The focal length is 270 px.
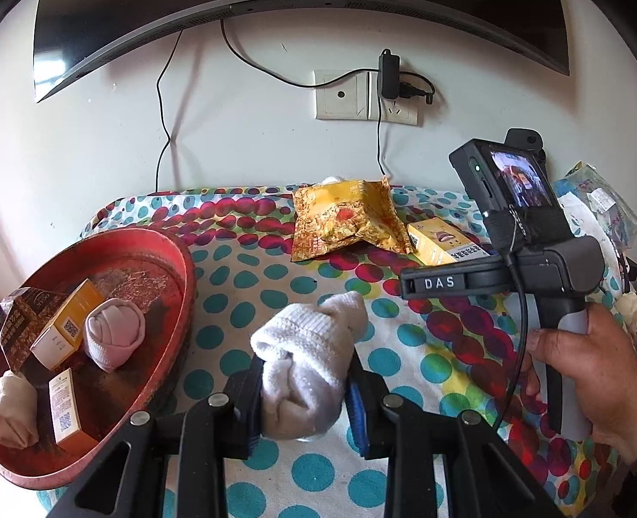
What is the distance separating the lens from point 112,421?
0.394 feet

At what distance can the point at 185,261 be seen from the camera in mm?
208

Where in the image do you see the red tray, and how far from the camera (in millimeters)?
(171, 257), 253 millimeters

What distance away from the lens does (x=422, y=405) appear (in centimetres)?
14.5

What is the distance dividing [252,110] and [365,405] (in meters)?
0.43

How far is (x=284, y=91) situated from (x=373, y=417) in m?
0.43

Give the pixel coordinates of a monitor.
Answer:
[266, 7]

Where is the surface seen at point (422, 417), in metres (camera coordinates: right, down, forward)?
(0.031, 0.045, 0.063)

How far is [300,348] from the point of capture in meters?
0.09

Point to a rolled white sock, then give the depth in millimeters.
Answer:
(309, 356), 87 millimeters

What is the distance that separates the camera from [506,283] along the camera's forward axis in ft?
0.42

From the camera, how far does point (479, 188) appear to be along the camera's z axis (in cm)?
14.2

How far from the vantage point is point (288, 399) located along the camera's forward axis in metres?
0.08

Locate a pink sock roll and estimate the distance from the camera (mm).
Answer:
(113, 333), 145 mm

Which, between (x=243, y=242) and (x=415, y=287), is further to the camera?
(x=243, y=242)

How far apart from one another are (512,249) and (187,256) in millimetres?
247

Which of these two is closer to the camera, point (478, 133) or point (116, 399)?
point (116, 399)

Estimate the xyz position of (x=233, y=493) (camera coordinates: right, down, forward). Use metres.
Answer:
(-0.046, 0.130, 0.098)

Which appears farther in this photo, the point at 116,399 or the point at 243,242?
the point at 243,242

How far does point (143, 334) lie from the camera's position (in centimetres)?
17.6

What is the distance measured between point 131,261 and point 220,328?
184mm

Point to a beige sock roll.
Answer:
(10, 405)
